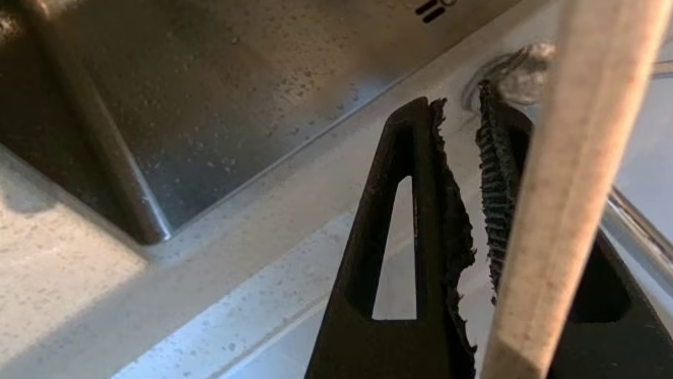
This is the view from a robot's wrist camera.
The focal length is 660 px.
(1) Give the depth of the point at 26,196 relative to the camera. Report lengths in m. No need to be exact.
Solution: 0.28 meters
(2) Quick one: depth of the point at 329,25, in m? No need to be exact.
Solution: 0.44 meters
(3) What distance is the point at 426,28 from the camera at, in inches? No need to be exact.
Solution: 17 inches
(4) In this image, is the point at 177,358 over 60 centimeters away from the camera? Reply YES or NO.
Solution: NO
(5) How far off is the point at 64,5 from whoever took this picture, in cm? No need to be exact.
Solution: 47 centimeters
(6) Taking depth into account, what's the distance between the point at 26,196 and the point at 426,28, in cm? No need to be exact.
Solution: 27 centimeters
